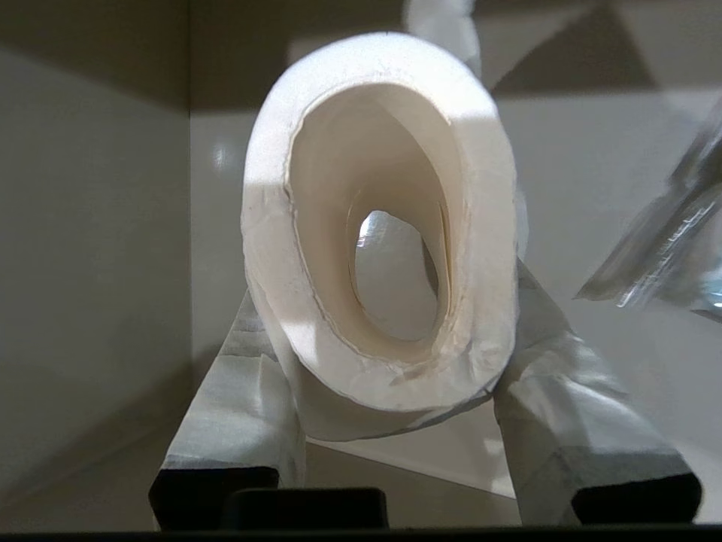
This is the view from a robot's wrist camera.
<question>Give the depth of the surface at [557, 183] relative to the camera.</question>
<answer>7.9 inches.</answer>
<question>Can you see whether the surface at [236, 152] or the surface at [83, 235] is farther from the camera?</question>
<answer>The surface at [236, 152].</answer>
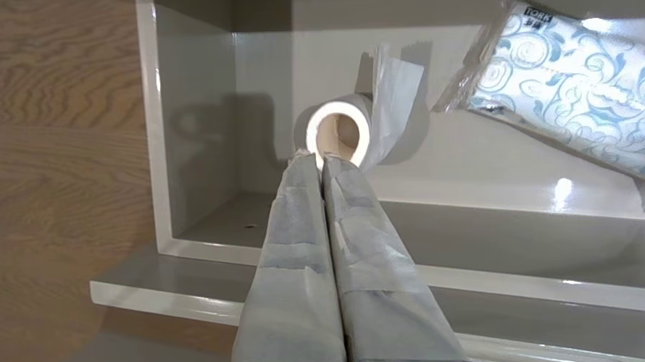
<question>Give the depth of the surface at [546, 6] relative to the camera.</question>
<answer>16.8 inches.</answer>
<question>Can you see whether the surface at [202, 239] or the surface at [516, 356] is farther from the camera?</question>
<answer>The surface at [202, 239].</answer>
